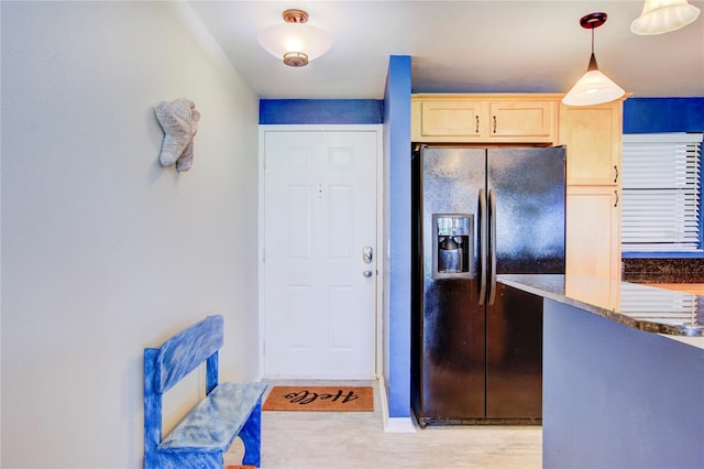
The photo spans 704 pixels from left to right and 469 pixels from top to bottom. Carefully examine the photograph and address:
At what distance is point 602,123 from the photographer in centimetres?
258

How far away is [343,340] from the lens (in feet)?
10.4

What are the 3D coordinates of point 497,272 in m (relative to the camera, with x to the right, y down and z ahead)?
(0.91, 0.24, 2.36)

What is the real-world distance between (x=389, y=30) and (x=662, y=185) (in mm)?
2640

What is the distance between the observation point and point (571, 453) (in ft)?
4.38

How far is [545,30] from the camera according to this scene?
6.59 feet

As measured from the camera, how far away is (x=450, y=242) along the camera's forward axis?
2396 millimetres

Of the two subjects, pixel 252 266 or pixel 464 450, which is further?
pixel 252 266

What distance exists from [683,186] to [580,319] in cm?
268

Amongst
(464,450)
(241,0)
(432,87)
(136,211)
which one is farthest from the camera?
(432,87)

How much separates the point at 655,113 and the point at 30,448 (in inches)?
165

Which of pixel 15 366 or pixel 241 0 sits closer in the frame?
pixel 15 366

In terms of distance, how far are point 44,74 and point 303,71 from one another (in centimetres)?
177

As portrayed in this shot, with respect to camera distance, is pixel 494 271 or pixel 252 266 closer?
pixel 494 271

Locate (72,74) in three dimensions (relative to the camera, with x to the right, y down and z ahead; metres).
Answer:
(-0.79, -0.45, 1.07)

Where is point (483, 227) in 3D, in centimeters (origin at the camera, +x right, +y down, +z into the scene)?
(81, -4, 231)

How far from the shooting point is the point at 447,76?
2.64m

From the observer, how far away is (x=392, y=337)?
236 centimetres

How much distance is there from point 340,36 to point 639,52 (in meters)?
1.81

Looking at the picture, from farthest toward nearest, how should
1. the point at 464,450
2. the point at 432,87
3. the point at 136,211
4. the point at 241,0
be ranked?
1. the point at 432,87
2. the point at 464,450
3. the point at 241,0
4. the point at 136,211

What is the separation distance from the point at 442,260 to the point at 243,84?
1.84m

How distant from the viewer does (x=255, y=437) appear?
197 centimetres

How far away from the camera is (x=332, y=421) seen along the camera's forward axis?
248cm
